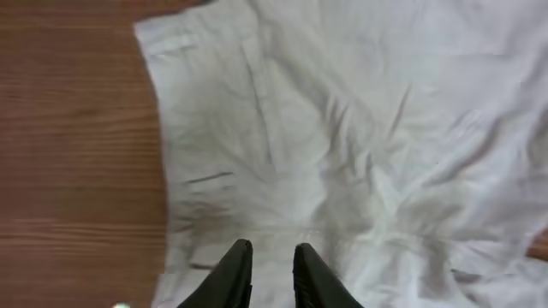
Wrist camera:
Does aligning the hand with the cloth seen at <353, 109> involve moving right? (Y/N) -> Y.
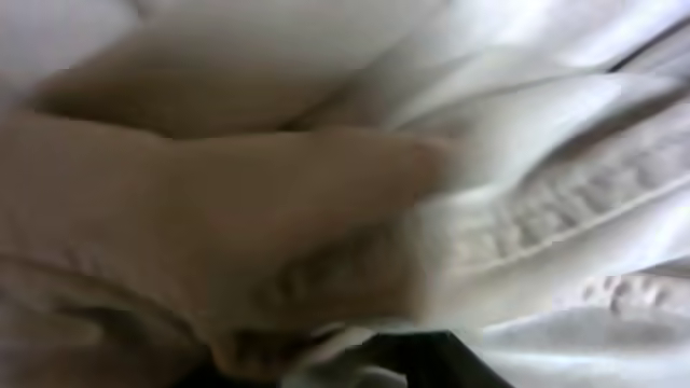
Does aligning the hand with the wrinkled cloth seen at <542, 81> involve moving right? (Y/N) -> Y.
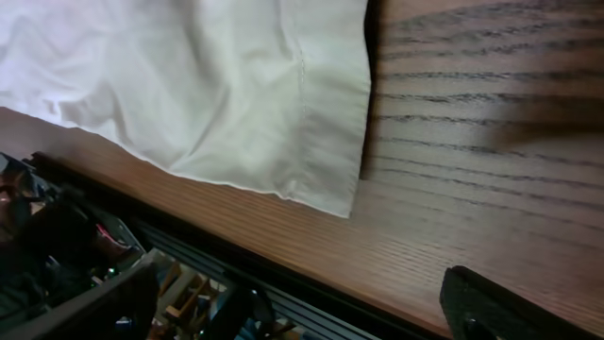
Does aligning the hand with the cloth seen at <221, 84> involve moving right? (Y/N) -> N.
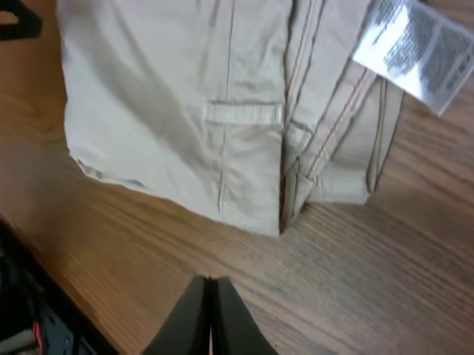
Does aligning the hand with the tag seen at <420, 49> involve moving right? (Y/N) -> Y.
